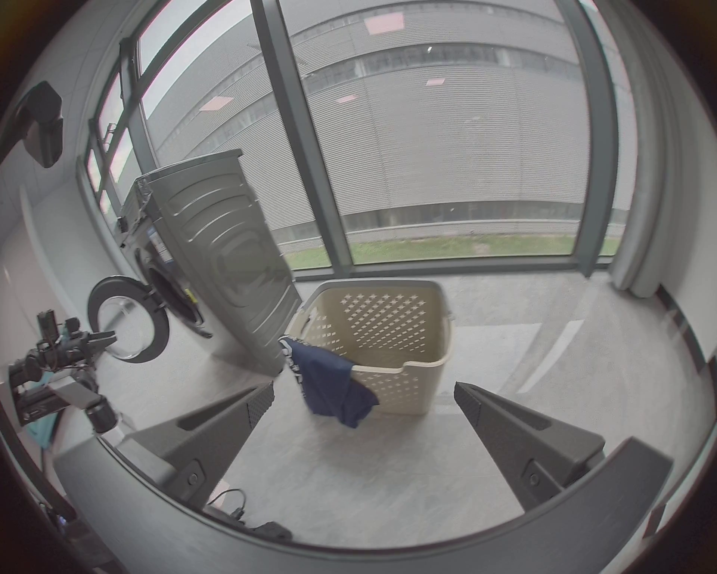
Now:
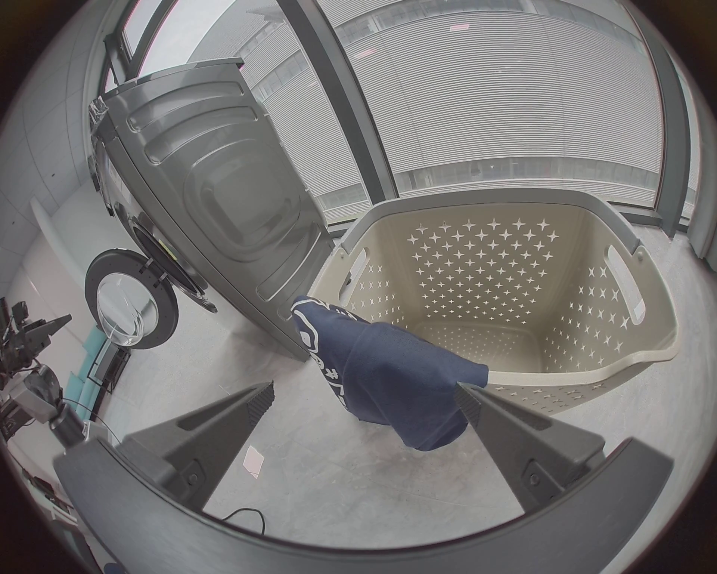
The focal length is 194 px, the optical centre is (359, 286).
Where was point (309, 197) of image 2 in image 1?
[282, 260]
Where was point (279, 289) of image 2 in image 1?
[261, 324]
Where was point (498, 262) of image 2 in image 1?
[394, 316]
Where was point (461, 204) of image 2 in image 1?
[367, 286]
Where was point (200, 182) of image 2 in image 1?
[216, 254]
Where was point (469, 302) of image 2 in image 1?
[383, 338]
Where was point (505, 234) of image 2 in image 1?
[394, 301]
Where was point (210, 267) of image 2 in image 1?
[220, 310]
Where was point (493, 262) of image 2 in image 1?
[390, 316]
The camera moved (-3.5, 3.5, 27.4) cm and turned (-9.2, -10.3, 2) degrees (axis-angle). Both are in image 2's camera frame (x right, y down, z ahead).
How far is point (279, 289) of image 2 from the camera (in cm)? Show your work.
In image 1: (261, 324)
Lens distortion: too large to triangulate
Depth by eye ≈ 47.2 cm
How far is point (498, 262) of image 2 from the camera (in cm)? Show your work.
In image 1: (394, 316)
Lens distortion: too large to triangulate
Depth by eye ≈ 30.3 cm
